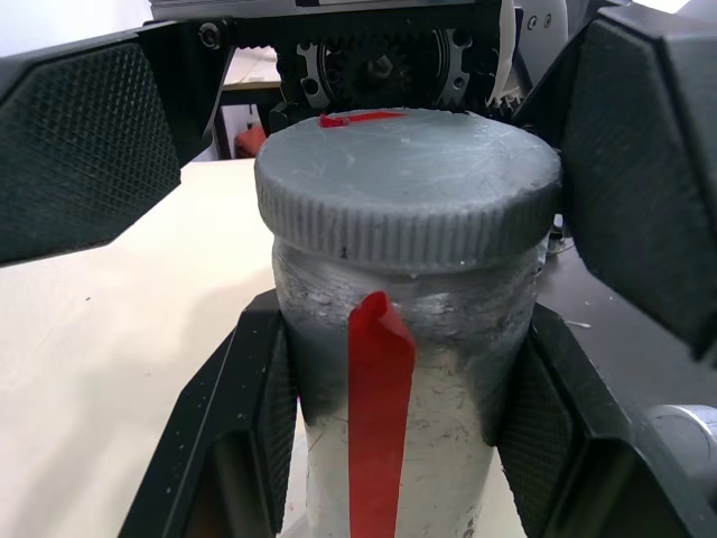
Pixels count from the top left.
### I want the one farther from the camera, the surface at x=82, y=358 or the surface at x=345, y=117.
surface at x=82, y=358

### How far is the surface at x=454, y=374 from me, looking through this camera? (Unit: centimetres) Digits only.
6.6

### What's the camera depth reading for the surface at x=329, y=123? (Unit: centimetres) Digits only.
8.4

